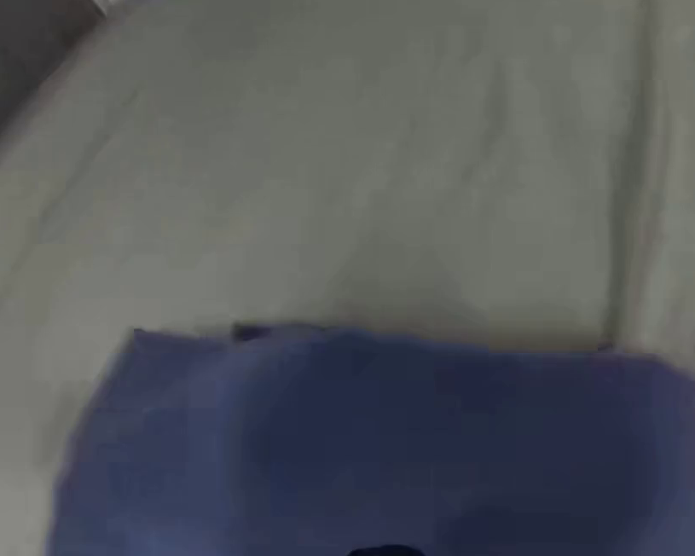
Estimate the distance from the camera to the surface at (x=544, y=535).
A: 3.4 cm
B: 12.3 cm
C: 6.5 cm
B: 12.3 cm
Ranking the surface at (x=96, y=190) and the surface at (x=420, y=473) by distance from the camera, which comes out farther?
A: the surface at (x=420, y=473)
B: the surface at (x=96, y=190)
B: the surface at (x=96, y=190)
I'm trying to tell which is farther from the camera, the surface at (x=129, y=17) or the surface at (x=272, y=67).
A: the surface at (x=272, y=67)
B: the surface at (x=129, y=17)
B: the surface at (x=129, y=17)
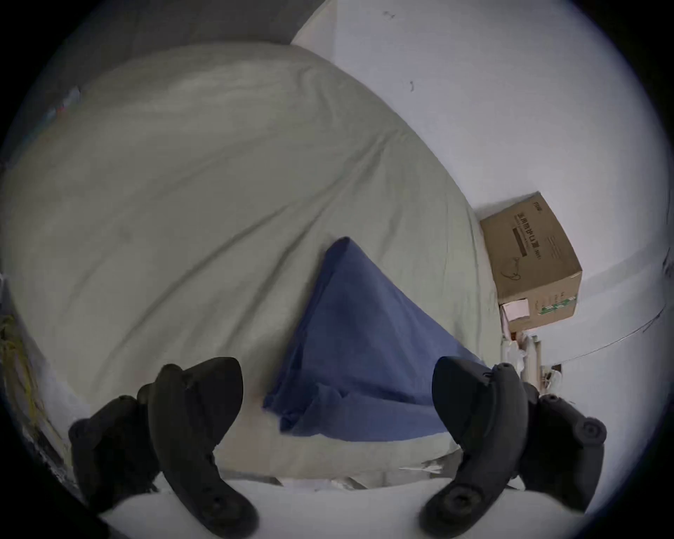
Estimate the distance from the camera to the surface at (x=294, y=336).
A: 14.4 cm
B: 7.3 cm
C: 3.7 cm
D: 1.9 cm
A: 14.4 cm
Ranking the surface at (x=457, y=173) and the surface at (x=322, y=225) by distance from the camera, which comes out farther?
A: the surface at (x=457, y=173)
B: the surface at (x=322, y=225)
A: the surface at (x=457, y=173)
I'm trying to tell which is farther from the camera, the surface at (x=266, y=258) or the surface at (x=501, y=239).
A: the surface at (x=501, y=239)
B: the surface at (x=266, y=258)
A: the surface at (x=501, y=239)
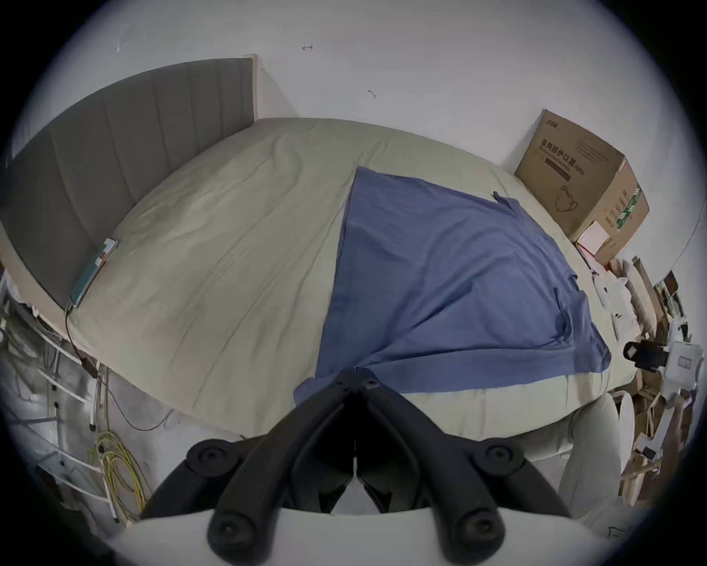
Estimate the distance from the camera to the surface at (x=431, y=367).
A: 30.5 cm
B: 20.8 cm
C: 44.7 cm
B: 20.8 cm
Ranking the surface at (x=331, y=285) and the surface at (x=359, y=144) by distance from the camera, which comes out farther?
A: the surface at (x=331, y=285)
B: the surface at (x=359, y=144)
B: the surface at (x=359, y=144)
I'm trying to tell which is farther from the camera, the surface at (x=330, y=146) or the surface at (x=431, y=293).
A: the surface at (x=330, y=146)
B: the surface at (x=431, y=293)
A: the surface at (x=330, y=146)
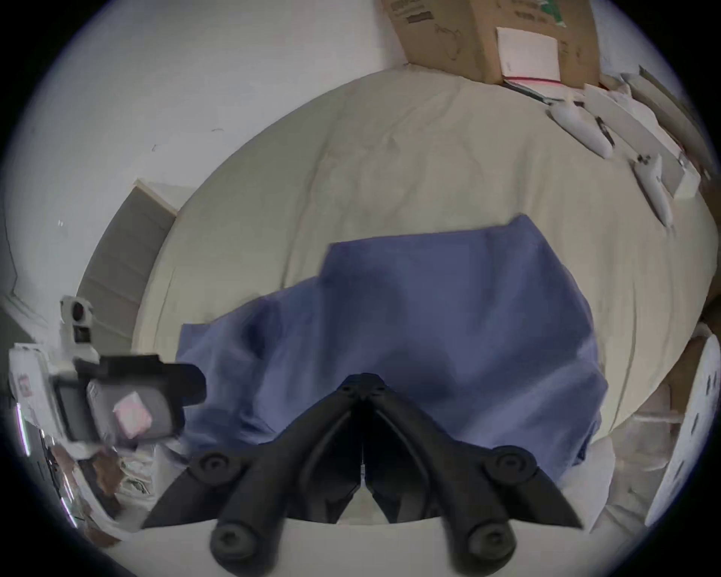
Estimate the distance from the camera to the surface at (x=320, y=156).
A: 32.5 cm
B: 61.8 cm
A: 32.5 cm
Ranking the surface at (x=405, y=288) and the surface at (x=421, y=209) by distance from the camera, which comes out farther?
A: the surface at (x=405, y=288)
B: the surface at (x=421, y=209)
B: the surface at (x=421, y=209)
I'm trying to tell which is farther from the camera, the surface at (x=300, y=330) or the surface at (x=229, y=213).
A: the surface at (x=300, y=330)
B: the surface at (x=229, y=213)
B: the surface at (x=229, y=213)
